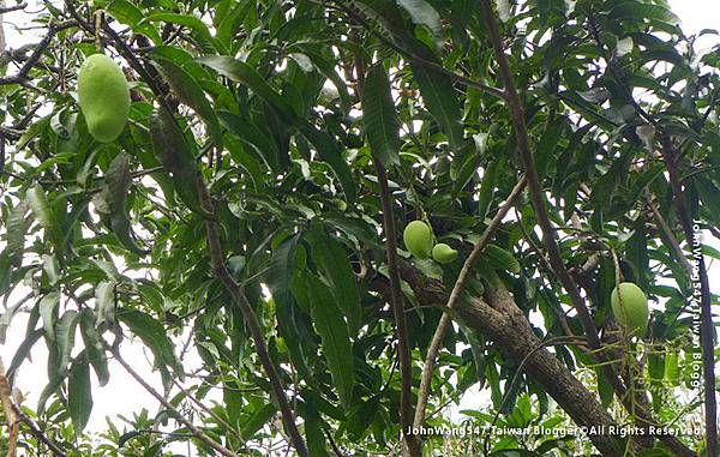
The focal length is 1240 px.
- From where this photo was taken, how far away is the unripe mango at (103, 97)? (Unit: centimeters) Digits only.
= 159
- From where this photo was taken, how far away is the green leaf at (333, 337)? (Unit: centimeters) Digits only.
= 200
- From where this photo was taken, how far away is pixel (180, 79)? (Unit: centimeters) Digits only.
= 166
